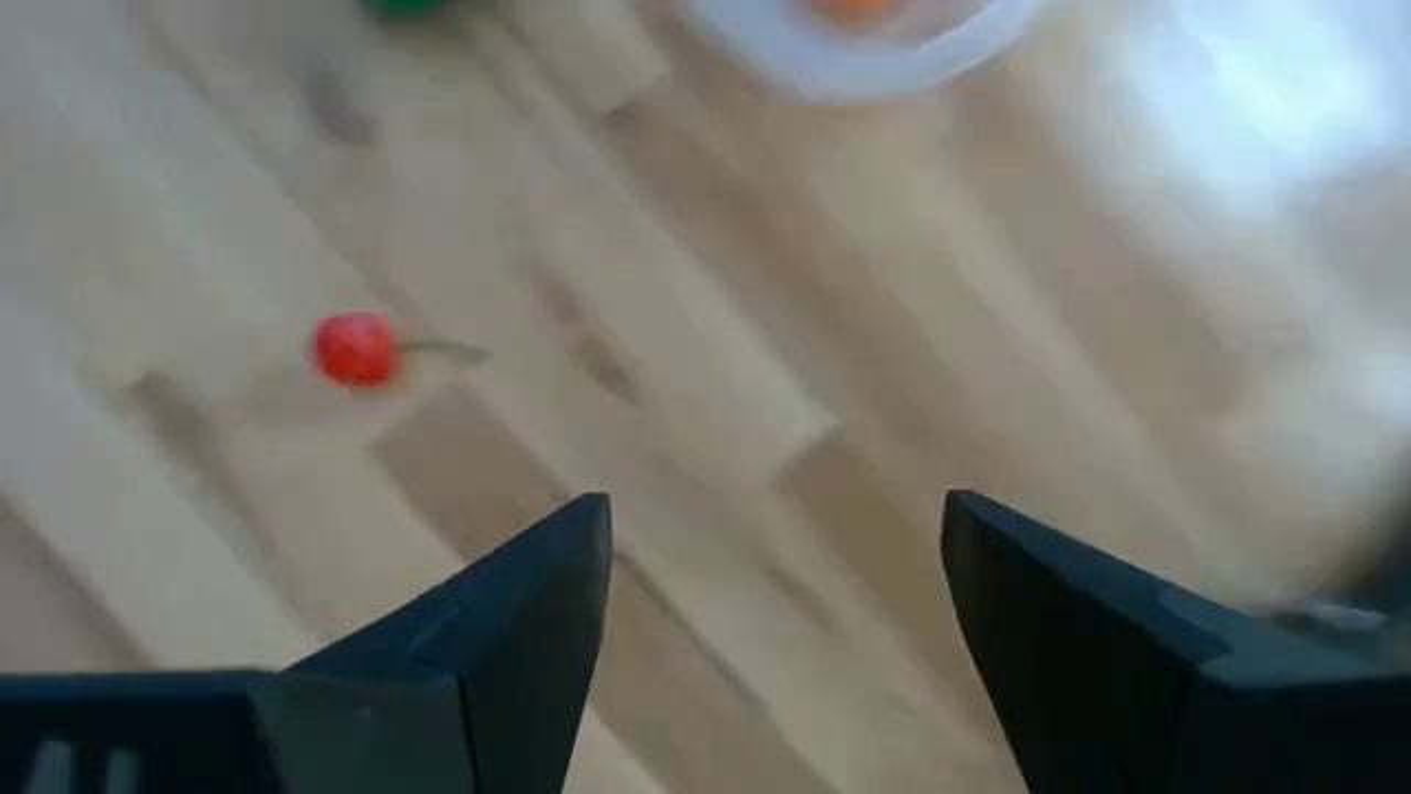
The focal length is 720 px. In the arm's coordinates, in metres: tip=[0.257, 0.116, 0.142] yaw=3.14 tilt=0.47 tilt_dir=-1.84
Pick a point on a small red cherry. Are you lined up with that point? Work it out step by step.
Small red cherry: pixel (356, 338)
Going straight down, the gripper lands at: (686, 491)
Error right in the picture ≈ -0.116 m
Error up in the picture ≈ 0.053 m
Picture right, in the arm's axes = (cos(yaw), sin(yaw)) = (cos(3.14), sin(3.14)) = (-1.000, 0.002)
Picture up, in the arm's axes = (-sin(yaw), cos(yaw)) = (-0.002, -1.000)
Move = error right × picture right + error up × picture up = -0.116 × (-1.000, 0.002) + 0.053 × (-0.002, -1.000) = (0.116, -0.053) m
Goal = tip + move = (0.257, 0.116) + (0.116, -0.053) = (0.373, 0.063) m
Length of the move = √(0.116² + (-0.053)²) = 0.128 m
Lined up (within 0.02 m)? 0.128 ≥ 0.02, so no
